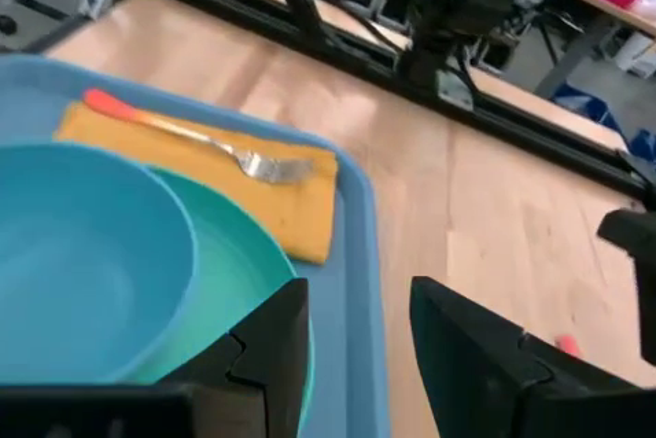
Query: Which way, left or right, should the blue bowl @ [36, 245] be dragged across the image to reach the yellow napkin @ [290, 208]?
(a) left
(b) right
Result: b
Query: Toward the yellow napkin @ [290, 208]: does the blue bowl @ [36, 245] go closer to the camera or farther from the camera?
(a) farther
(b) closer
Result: a
